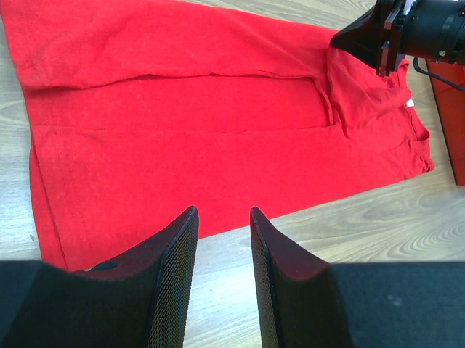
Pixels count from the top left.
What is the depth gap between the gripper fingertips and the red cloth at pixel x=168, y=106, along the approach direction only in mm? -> 170
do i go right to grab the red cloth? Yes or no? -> no
